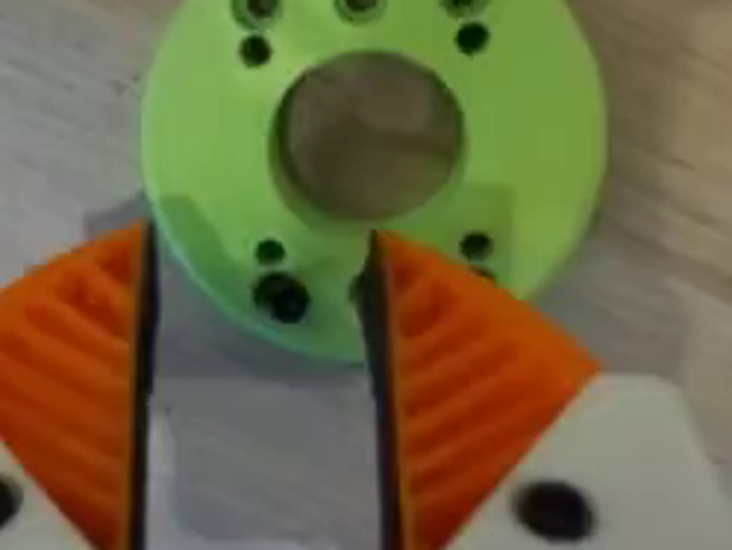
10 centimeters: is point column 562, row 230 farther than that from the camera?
yes
